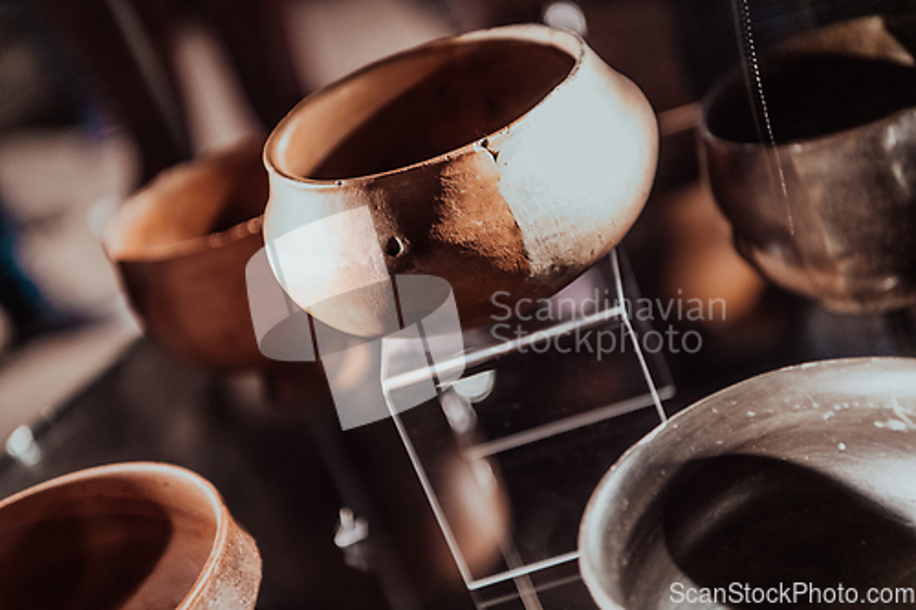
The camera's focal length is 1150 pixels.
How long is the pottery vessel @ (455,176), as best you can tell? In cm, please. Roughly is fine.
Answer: 14
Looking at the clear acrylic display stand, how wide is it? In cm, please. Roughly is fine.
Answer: 10
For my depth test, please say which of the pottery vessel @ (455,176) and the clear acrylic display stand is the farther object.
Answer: clear acrylic display stand
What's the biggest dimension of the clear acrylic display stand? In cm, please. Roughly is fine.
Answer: 16
